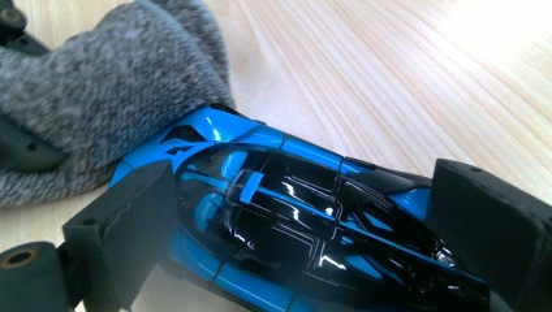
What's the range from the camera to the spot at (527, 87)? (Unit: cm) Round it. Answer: 16 centimeters
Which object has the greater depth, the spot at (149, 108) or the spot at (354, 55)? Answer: The spot at (354, 55)
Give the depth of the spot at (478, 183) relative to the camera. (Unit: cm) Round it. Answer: 7 centimeters
